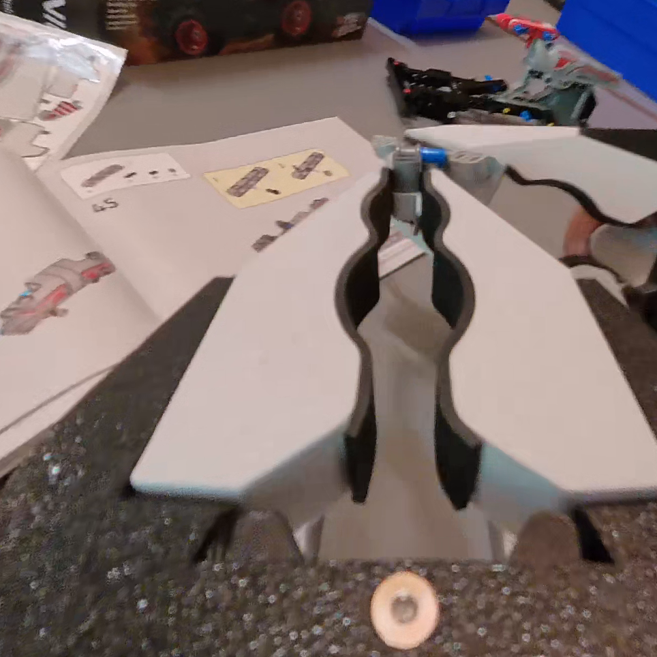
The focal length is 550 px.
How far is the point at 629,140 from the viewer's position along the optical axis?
17.6 centimetres

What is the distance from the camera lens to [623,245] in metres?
0.211

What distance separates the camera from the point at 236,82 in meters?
0.362

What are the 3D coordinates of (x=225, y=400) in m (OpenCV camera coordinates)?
(-0.013, 0.008, 0.080)

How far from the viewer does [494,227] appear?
105 mm

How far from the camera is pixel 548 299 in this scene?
0.088m

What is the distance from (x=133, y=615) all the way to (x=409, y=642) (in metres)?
0.025

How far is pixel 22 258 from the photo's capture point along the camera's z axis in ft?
0.652

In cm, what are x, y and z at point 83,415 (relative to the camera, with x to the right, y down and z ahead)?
(-3.1, 1.0, 8.1)

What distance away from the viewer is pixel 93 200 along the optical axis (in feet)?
0.814

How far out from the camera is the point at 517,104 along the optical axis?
40.9 cm

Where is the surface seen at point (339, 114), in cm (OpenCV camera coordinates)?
(0.9, -15.5, 37.2)

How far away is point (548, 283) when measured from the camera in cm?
9.1

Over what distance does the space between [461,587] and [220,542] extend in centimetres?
2.7
